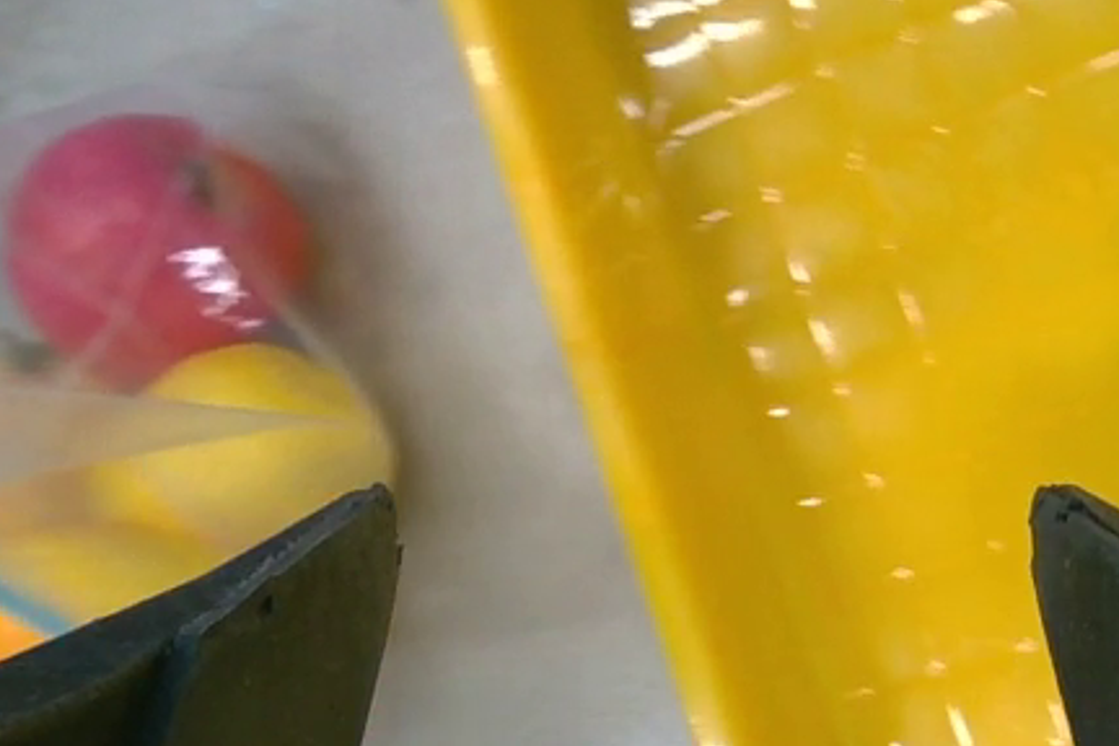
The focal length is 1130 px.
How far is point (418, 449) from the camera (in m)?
0.35
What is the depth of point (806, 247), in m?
0.31
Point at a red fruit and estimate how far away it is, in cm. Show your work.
Position in the image: (161, 242)
Edge pixels: (17, 294), (280, 185)
Span in the image = √((280 - 17)² + (294 - 185)²) = 285 px
Physical span ≈ 7.6 cm
Depth = focal length · physical span / span in the image = 1130 · 7.6 / 285 = 30.1 cm
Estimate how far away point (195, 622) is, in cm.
10.0
